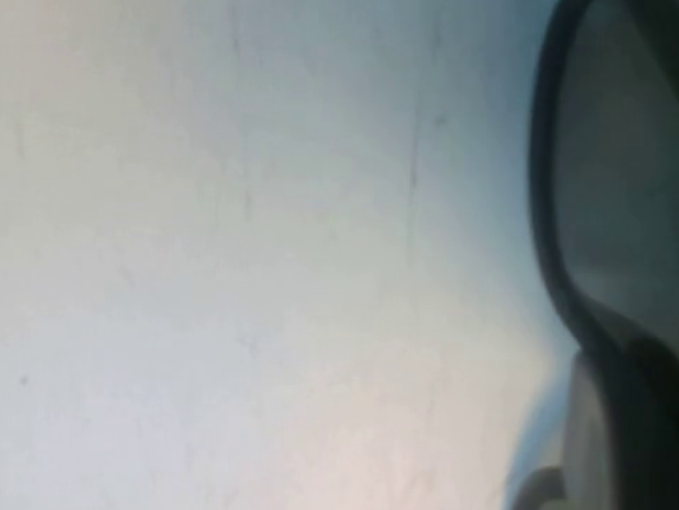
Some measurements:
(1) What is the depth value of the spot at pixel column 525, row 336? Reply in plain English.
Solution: It's about 0.145 meters away.
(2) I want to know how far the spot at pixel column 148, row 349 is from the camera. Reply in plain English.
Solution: Its depth is about 0.151 meters.
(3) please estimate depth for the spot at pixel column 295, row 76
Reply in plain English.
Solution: Depth: 0.136 meters.
